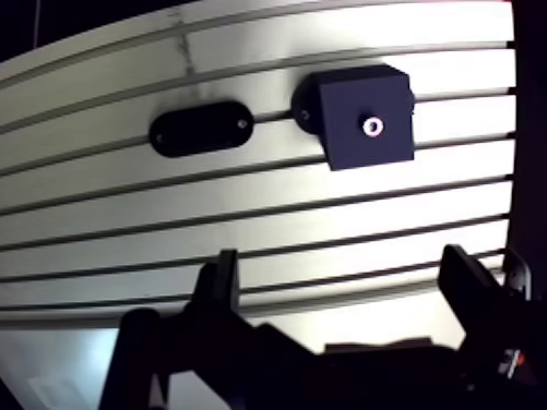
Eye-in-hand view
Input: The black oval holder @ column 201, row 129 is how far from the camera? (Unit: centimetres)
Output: 38.9
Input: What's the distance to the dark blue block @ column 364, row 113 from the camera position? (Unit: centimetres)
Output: 32.6
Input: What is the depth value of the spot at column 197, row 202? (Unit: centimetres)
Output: 44.0
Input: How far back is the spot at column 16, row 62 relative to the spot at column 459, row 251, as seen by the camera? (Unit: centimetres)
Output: 21.4
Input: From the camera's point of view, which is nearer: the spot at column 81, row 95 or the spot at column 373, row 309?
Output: spot at column 81, row 95
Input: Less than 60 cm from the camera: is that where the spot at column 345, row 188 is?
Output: Yes
